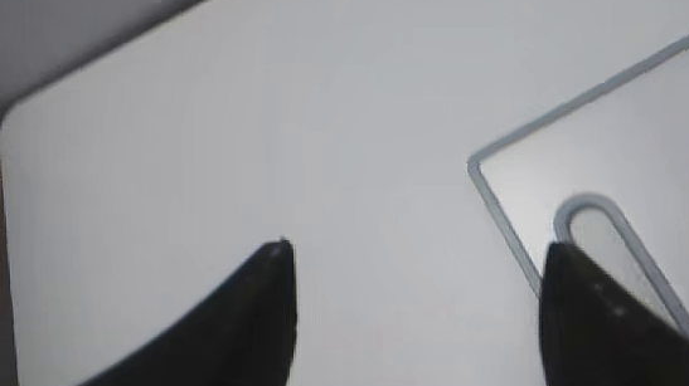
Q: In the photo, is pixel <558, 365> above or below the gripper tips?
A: In the photo, pixel <558, 365> is below the gripper tips.
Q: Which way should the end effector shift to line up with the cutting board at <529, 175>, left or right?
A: I'd say right.
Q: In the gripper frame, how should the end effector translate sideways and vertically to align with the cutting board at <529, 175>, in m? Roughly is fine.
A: It's 0.08 m right and 0.10 m down in the gripper's frame.
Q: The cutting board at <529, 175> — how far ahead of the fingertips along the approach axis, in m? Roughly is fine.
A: 0.26 m forward.
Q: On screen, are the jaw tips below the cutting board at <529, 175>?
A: Yes.
